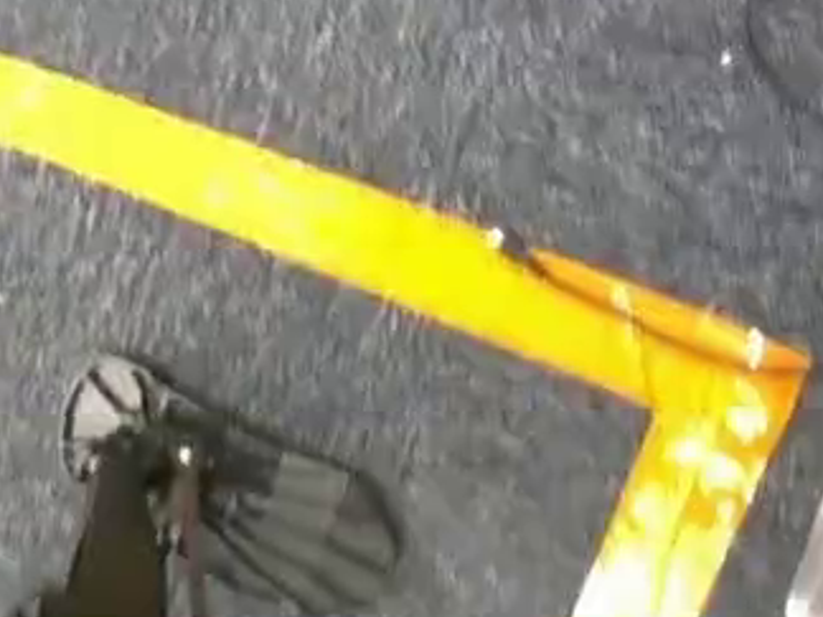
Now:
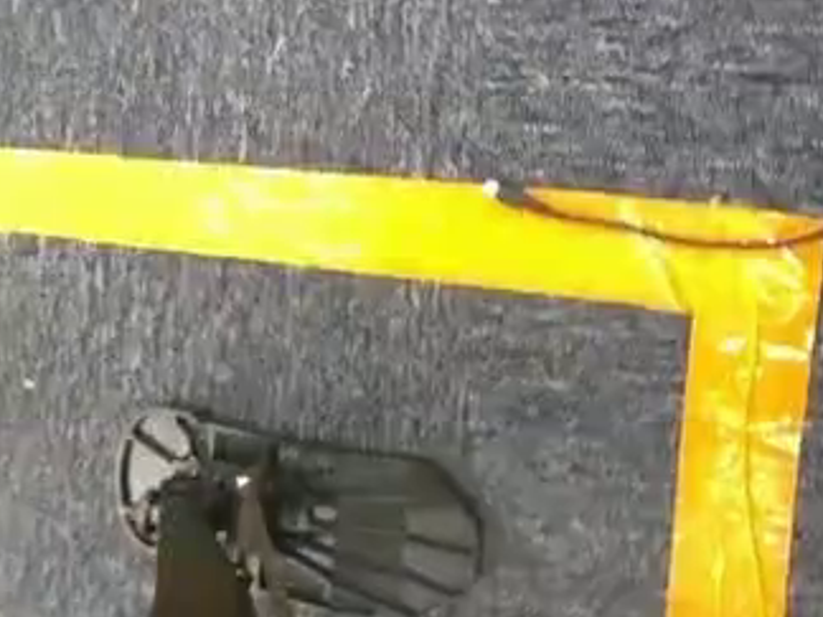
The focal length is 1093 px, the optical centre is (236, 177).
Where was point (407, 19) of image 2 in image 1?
[458, 48]
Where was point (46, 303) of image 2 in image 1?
[34, 225]
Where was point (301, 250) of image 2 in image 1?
[294, 243]
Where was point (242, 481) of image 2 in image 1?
[184, 453]
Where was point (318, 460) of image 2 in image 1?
[261, 449]
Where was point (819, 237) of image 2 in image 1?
[799, 372]
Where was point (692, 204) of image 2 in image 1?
[687, 306]
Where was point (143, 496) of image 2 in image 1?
[85, 439]
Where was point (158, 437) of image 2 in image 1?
[112, 386]
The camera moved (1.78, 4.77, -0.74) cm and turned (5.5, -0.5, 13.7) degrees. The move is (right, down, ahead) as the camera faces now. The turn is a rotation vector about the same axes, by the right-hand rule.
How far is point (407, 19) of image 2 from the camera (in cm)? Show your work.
In image 1: (458, 48)
Lens distortion: small
With the camera's turn undone = (458, 48) rotated by (-5.5, 0.5, -13.7) degrees = (442, 103)
Disparity in y = 103 - 19 = 84 px
Pixels from centre = 103 - 177 = -74 px
Depth = (focal length · move down - pixels from centre · move ahead) / disparity = (1093 · 4.77 - (-74) · (-0.74)) / 84 = (5213.61 - 54.76) / 84 = 5158.85 / 84 = 61.4 cm
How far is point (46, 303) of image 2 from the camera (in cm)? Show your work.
In image 1: (34, 225)
Lens distortion: small
With the camera's turn undone = (34, 225) rotated by (-5.5, 0.5, -13.7) degrees = (71, 376)
Disparity in y = 376 - 303 = 73 px
Pixels from centre = 376 - 177 = 199 px
Depth = (focal length · move down - pixels from centre · move ahead) / disparity = (1093 · 4.77 - 199 · (-0.74)) / 73 = (5213.61 - (-147.26)) / 73 = 5360.87 / 73 = 73.4 cm
